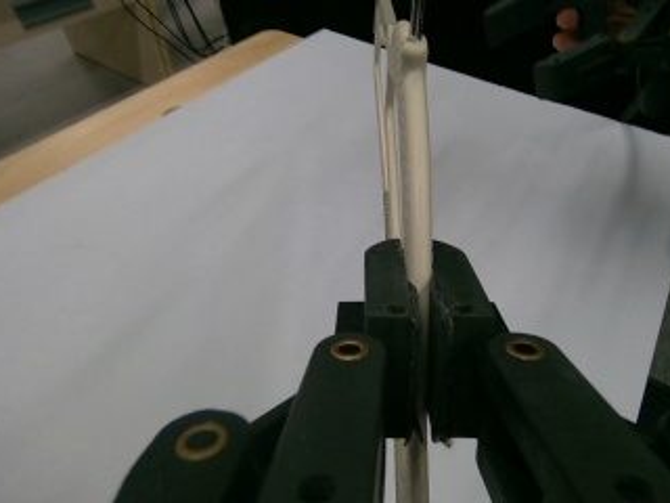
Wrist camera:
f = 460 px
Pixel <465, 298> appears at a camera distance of 3.2 inches.
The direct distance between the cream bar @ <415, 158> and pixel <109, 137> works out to 19.7 inches.
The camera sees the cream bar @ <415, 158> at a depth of 3.4 inches.
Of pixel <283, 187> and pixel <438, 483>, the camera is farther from pixel <283, 187>.
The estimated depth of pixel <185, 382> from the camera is 11.4 inches.
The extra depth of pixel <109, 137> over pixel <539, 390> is 17.4 inches.
